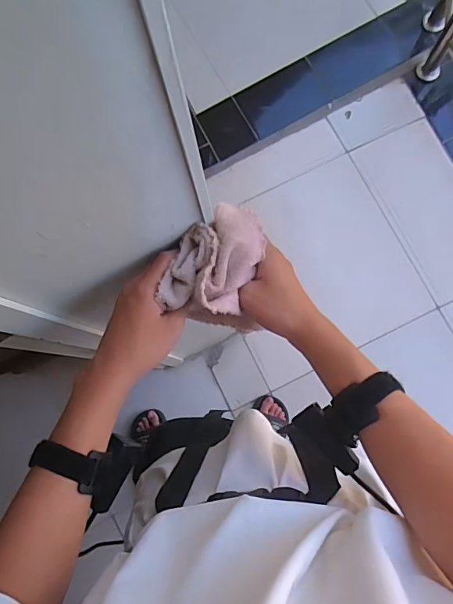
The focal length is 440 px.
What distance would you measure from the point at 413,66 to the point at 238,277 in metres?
1.554

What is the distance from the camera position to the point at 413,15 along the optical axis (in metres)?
1.601

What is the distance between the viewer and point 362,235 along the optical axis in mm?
1466

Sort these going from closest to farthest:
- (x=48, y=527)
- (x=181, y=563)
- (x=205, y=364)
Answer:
(x=181, y=563) → (x=48, y=527) → (x=205, y=364)

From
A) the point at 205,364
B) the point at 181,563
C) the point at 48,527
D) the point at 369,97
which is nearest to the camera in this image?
the point at 181,563

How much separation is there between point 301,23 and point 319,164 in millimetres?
532

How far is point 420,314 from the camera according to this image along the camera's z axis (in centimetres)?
145.4

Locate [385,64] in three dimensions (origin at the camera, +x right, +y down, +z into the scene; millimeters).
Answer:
(582, -871, 1607)

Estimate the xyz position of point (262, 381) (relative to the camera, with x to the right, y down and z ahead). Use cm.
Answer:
(11.5, 25.6, 141.3)

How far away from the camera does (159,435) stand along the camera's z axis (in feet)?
2.277

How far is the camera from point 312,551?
1.010 feet

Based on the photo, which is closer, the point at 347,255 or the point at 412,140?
the point at 347,255

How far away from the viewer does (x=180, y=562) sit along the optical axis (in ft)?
1.057

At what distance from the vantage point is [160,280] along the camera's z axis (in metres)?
0.425

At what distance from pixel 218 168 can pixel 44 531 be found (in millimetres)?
1382

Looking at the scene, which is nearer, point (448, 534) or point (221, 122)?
point (448, 534)

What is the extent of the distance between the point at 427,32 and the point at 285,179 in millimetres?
764

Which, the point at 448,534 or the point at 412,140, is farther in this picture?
the point at 412,140

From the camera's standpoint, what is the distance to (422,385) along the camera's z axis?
1.466 m

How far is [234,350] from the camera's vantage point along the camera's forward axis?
1.429 m

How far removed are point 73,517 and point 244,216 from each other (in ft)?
1.016

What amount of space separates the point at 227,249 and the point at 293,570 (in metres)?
0.265

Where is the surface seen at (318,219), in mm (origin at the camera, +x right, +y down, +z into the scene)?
(317, -285, 1517)
